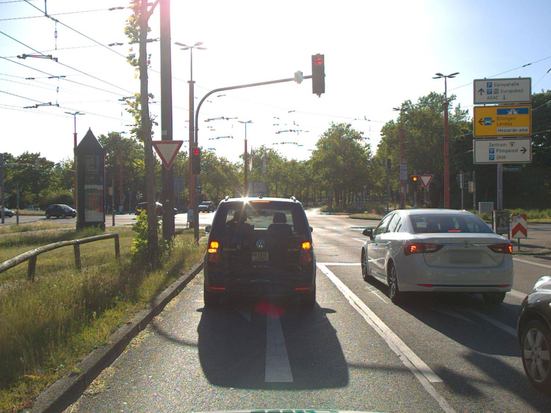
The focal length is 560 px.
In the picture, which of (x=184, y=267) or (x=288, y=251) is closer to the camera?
(x=288, y=251)

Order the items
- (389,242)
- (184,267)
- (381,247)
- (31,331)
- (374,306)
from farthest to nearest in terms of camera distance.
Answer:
(184,267), (381,247), (389,242), (374,306), (31,331)

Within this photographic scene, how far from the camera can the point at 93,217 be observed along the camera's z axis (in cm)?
2967

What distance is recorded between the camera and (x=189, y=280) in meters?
10.9

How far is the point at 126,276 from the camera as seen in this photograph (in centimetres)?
942

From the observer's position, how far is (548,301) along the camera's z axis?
4772mm

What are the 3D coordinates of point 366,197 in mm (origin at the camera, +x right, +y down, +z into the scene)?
(12269, -1193, 75477)

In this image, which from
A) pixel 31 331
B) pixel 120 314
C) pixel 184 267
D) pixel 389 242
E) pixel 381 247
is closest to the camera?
pixel 31 331

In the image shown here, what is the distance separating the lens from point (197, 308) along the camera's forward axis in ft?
27.4

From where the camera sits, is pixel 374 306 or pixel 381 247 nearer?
pixel 374 306

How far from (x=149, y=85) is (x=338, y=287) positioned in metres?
5.92

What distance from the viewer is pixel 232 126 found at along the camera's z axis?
32.4m

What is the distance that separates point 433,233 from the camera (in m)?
8.50

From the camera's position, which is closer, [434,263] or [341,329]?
[341,329]

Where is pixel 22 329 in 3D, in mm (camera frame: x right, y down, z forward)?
(-2526, 1173, 5505)

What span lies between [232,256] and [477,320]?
3477mm

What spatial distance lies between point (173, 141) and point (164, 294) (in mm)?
6485

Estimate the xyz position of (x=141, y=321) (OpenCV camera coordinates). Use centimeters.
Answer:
(-163, 133, 671)

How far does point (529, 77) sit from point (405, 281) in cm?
1698

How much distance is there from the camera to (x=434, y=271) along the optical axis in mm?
8175

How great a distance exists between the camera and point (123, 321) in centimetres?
643

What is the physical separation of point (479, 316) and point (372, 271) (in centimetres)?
358

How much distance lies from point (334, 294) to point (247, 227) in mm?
1874
